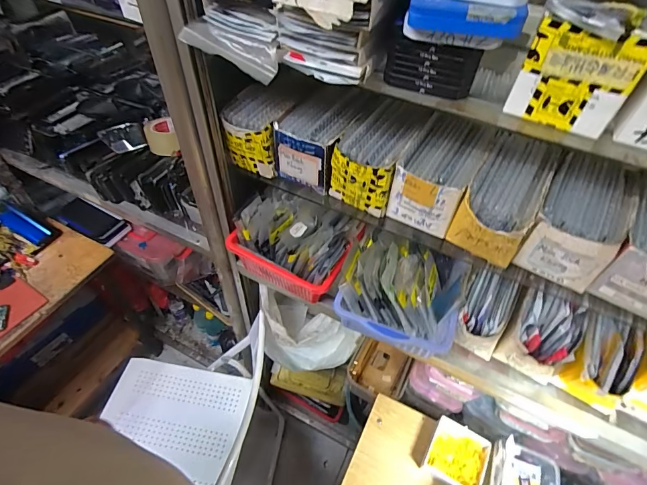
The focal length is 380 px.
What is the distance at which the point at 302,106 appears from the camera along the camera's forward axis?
1.927 feet

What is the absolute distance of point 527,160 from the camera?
51.9 centimetres

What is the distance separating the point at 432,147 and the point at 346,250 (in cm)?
23.0

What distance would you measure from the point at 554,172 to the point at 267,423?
1508mm

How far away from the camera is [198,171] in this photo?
2.030 feet

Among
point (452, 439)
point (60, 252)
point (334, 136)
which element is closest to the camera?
point (334, 136)

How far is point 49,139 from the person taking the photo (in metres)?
0.902

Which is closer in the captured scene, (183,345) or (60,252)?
(60,252)

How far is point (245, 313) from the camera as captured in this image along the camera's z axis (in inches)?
36.07

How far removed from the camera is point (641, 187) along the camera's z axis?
477 mm

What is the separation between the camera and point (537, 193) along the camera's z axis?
47.4 centimetres

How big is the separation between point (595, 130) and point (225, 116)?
0.457m

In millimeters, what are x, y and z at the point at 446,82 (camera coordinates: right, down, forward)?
(129, -168, 398)

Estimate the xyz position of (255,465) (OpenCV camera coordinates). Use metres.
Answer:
(-0.262, 0.861, 1.464)

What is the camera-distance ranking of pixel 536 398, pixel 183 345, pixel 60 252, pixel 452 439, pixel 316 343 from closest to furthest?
pixel 536 398 → pixel 452 439 → pixel 316 343 → pixel 60 252 → pixel 183 345

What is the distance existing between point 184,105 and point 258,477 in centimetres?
137.7

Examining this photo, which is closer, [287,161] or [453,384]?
[287,161]

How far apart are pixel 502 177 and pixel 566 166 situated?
9.0 centimetres

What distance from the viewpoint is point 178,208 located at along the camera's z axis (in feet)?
2.679

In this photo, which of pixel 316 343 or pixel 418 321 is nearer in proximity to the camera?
pixel 418 321

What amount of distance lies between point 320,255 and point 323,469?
1.013m

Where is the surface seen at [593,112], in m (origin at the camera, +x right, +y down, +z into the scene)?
(0.249, -0.120, 0.349)

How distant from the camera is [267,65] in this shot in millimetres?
427
